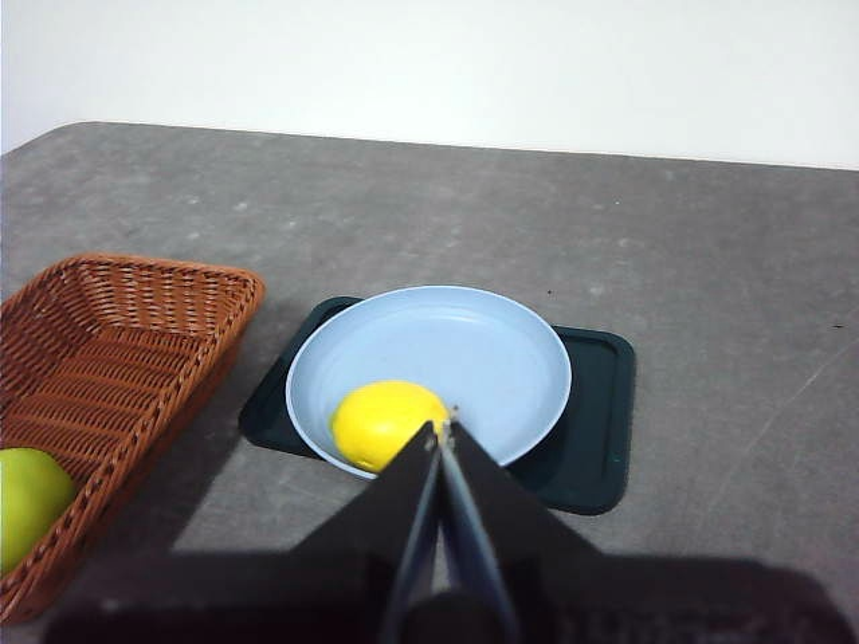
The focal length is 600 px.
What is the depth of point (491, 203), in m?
0.664
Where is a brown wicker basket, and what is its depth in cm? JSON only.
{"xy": [121, 349], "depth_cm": 48.9}
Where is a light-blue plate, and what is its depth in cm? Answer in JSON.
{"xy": [470, 349], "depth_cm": 46.8}
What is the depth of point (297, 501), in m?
0.385
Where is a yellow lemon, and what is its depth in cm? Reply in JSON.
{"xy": [383, 421], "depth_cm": 35.6}
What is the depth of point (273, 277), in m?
0.579
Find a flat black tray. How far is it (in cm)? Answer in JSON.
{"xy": [597, 403], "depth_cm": 42.7}
